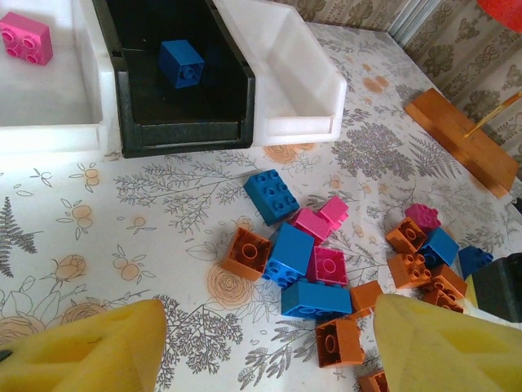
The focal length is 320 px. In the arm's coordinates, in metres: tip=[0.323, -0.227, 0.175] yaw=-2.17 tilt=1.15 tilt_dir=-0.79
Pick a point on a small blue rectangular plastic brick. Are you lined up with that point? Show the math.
Small blue rectangular plastic brick: at (274, 202)
Spot straight below the gripper: (177, 383)
Gap right in the image ≈ 0.064 m
Gap up in the image ≈ 0.150 m
Image right, in the arm's axes = (cos(yaw), sin(yaw)) = (cos(-2.17), sin(-2.17)) = (-0.564, -0.826)
Image up, in the arm's axes = (-sin(yaw), cos(yaw)) = (0.826, -0.564)
Move = gap right × image right + gap up × image up = 0.064 × (-0.564, -0.826) + 0.150 × (0.826, -0.564) = (0.088, -0.137) m
Target = tip + move = (0.323, -0.227) + (0.088, -0.137) = (0.411, -0.364) m
Distance to move = √(0.088² + (-0.137)²) = 0.163 m
Lined up (within 0.02 m)? 0.163 ≥ 0.02, so no
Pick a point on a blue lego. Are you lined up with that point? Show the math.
Blue lego: at (305, 300)
Spot straight below the gripper: (177, 383)
Gap right in the image ≈ 0.083 m
Gap up in the image ≈ 0.056 m
Image right, in the arm's axes = (cos(yaw), sin(yaw)) = (cos(-2.17), sin(-2.17)) = (-0.564, -0.826)
Image up, in the arm's axes = (-sin(yaw), cos(yaw)) = (0.826, -0.564)
Move = gap right × image right + gap up × image up = 0.083 × (-0.564, -0.826) + 0.056 × (0.826, -0.564) = (-0.001, -0.100) m
Target = tip + move = (0.323, -0.227) + (-0.001, -0.100) = (0.322, -0.327) m
Distance to move = √((-0.001)² + (-0.100)²) = 0.100 m
Lined up (within 0.02 m)? 0.100 ≥ 0.02, so no
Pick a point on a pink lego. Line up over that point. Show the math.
Pink lego: at (26, 37)
Spot straight below the gripper: (177, 383)
Gap right in the image ≈ -0.179 m
Gap up in the image ≈ 0.250 m
Image right, in the arm's axes = (cos(yaw), sin(yaw)) = (cos(-2.17), sin(-2.17)) = (-0.564, -0.826)
Image up, in the arm's axes = (-sin(yaw), cos(yaw)) = (0.826, -0.564)
Move = gap right × image right + gap up × image up = -0.179 × (-0.564, -0.826) + 0.250 × (0.826, -0.564) = (0.307, 0.007) m
Target = tip + move = (0.323, -0.227) + (0.307, 0.007) = (0.630, -0.220) m
Distance to move = √(0.307² + 0.007²) = 0.307 m
Already lined up (within 0.02 m)? 0.307 ≥ 0.02, so no
